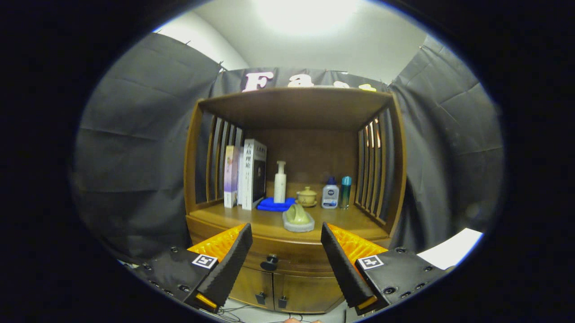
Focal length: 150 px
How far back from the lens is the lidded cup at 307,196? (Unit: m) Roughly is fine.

Around 0.54 m

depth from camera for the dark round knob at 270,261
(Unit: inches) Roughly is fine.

Around 10 in

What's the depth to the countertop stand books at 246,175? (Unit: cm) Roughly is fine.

Around 48 cm

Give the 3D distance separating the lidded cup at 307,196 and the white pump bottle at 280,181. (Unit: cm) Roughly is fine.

Around 12 cm

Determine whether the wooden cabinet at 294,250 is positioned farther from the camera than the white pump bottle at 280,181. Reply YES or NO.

NO

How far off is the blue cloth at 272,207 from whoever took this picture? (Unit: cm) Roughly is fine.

Around 48 cm

